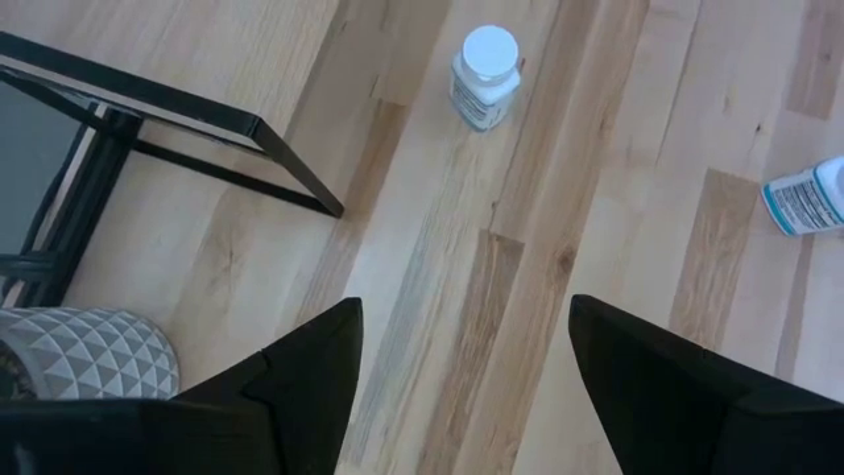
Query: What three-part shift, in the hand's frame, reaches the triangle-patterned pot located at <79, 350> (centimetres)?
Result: left 22.3, down 9.6 and forward 12.4
